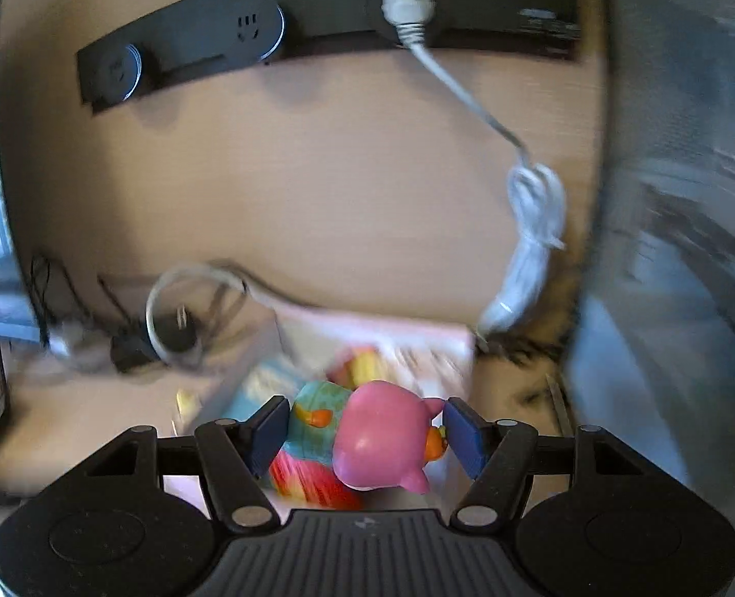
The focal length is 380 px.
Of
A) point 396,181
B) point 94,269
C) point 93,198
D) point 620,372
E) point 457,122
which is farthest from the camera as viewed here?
point 94,269

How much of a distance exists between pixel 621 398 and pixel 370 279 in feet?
0.88

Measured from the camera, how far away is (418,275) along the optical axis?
388 millimetres

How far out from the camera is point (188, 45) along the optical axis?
0.28m

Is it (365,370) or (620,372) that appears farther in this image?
(365,370)

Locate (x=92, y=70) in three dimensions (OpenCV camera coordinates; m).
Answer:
(-0.304, -0.258, 0.288)

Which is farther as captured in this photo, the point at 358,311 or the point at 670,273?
the point at 358,311

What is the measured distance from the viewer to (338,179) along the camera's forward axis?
0.35 meters

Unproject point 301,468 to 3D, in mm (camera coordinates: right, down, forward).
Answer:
(-42, 107, 225)

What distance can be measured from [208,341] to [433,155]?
34.3 cm

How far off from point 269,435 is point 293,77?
31.3 cm

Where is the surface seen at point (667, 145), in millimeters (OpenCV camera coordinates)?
(152, -80, 140)

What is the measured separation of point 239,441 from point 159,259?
1.357 ft

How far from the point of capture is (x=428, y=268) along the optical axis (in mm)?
382

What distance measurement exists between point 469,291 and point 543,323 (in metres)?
0.09

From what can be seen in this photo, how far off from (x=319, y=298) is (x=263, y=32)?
0.28 metres

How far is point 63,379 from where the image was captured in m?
0.40

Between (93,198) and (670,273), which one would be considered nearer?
(670,273)

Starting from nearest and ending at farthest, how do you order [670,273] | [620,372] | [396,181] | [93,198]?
[670,273] < [620,372] < [396,181] < [93,198]

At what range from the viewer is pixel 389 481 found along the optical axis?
0.12 m

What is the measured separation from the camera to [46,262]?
44.9 centimetres

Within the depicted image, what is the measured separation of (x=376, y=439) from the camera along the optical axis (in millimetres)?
115

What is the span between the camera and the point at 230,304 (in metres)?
0.45
